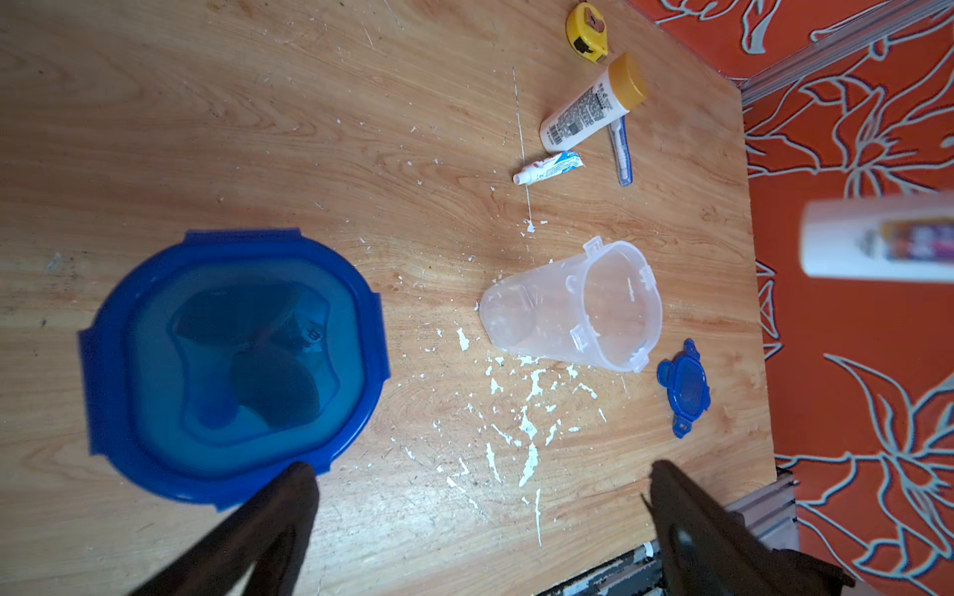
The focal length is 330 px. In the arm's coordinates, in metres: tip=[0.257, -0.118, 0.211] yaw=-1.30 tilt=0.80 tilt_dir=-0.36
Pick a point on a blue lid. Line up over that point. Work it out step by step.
Blue lid: pixel (233, 346)
Spot straight below the gripper: (353, 393)
Error right in the picture ~ -0.065 m
Error up in the picture ~ 0.036 m
Picture right, in the arm's axes = (cos(yaw), sin(yaw)) = (cos(-1.30), sin(-1.30)) = (0.267, -0.964)
Picture up, in the arm's axes = (-sin(yaw), cos(yaw)) = (0.964, 0.267)
Move = error right * picture right + error up * picture up = -0.065 * (0.267, -0.964) + 0.036 * (0.964, 0.267) = (0.017, 0.072) m
Target = tip + move = (0.257, -0.118) + (0.017, 0.072) = (0.274, -0.046) m
Length of the move = sqrt(0.017**2 + 0.072**2) = 0.074 m
Lined up to begin with (within 0.02 m)? 0.074 >= 0.02, so no
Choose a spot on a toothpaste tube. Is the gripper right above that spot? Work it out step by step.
Toothpaste tube: pixel (561, 162)
Spot straight below the gripper: (353, 393)
Error right in the picture ~ 0.206 m
Error up in the picture ~ 0.223 m
Picture right, in the arm's axes = (cos(yaw), sin(yaw)) = (cos(-1.30), sin(-1.30)) = (0.267, -0.964)
Picture up, in the arm's axes = (-sin(yaw), cos(yaw)) = (0.964, 0.267)
Move = error right * picture right + error up * picture up = 0.206 * (0.267, -0.964) + 0.223 * (0.964, 0.267) = (0.270, -0.139) m
Target = tip + move = (0.257, -0.118) + (0.270, -0.139) = (0.527, -0.257) m
Length of the move = sqrt(0.270**2 + (-0.139)**2) = 0.304 m
Lined up (within 0.02 m)? 0.304 >= 0.02, so no
